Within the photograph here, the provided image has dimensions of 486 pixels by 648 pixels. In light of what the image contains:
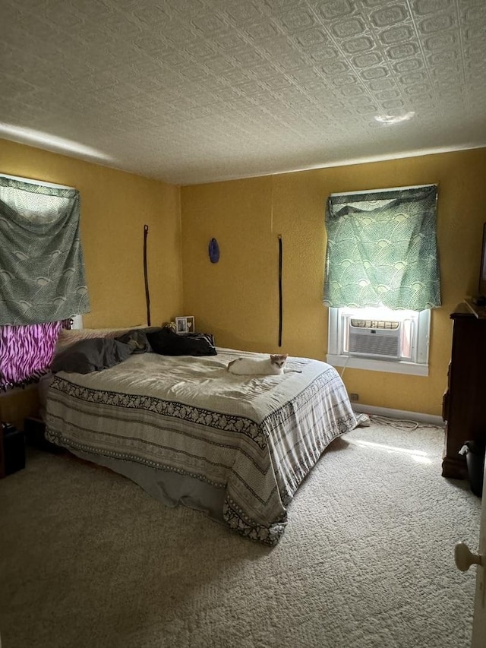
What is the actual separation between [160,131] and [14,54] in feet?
3.68

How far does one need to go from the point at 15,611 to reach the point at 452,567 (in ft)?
6.37

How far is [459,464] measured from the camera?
8.61ft

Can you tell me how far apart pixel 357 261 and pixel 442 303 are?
820mm

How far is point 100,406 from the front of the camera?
2760mm

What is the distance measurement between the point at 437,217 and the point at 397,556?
267 cm

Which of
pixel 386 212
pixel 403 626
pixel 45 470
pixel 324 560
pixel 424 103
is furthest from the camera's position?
pixel 386 212

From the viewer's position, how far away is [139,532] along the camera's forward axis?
2.13 metres

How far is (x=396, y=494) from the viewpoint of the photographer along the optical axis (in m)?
2.48

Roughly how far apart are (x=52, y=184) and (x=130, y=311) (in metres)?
1.40

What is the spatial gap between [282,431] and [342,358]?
1756 mm

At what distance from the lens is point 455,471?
2.64m

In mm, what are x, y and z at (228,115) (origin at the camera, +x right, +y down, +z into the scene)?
(-95, -1337, 2535)

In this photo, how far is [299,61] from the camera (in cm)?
186

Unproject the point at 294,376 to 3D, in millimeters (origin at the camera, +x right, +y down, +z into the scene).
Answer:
(370, 379, 2861)

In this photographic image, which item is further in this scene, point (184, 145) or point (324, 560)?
point (184, 145)

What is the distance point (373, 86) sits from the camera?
212 centimetres

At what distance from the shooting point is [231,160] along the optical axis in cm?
360

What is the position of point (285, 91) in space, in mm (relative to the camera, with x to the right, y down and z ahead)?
(237, -1286, 2191)

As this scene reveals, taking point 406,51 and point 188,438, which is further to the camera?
point 188,438

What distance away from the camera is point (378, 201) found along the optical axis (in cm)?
356

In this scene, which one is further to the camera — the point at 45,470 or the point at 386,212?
the point at 386,212

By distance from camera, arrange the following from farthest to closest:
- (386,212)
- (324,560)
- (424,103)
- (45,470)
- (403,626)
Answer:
(386,212), (45,470), (424,103), (324,560), (403,626)
